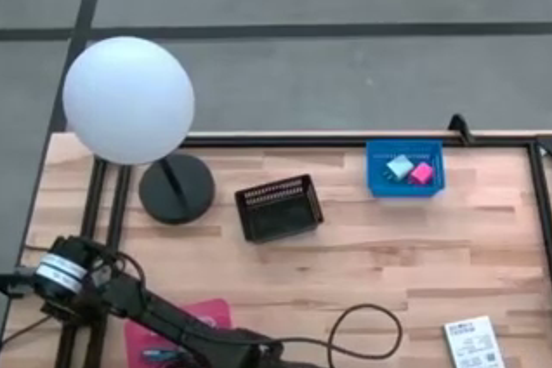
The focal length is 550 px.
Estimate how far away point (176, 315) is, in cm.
70.6
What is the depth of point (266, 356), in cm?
75.5
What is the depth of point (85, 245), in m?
0.700
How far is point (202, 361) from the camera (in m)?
0.741
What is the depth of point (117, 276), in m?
0.671
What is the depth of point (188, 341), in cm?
71.4
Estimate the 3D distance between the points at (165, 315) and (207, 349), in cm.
7.6
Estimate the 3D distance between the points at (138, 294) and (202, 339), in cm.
10.7
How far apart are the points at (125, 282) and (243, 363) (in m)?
0.196
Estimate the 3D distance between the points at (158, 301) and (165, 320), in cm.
2.6
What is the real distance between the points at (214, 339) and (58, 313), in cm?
32.9
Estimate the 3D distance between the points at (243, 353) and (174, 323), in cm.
10.8
